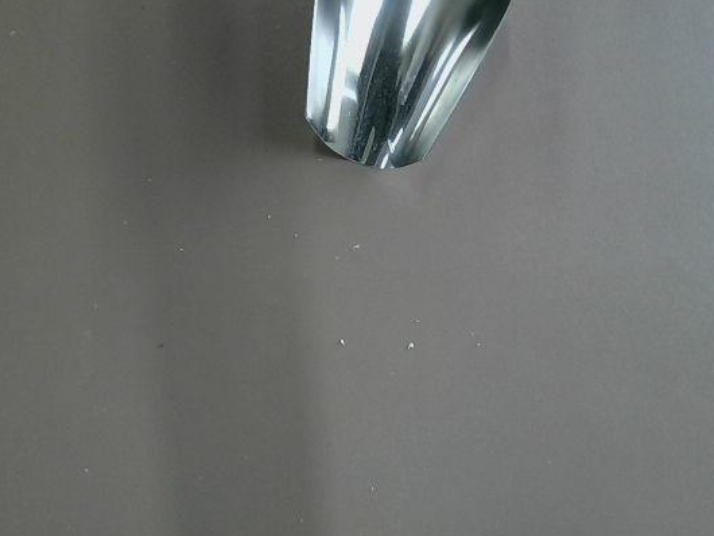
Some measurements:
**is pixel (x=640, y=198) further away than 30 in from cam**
nope

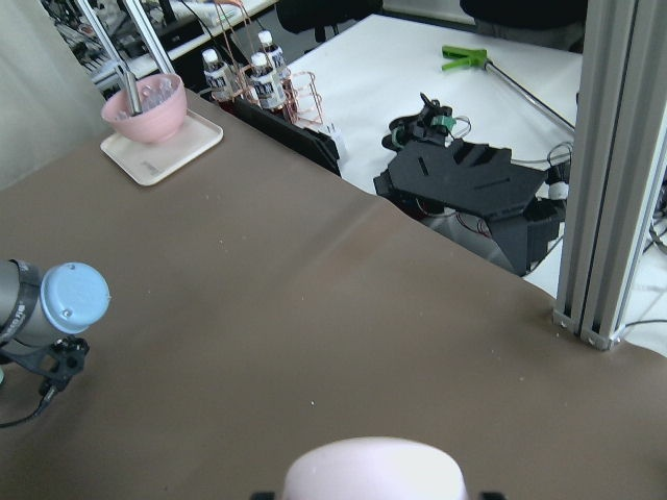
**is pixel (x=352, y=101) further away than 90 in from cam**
nope

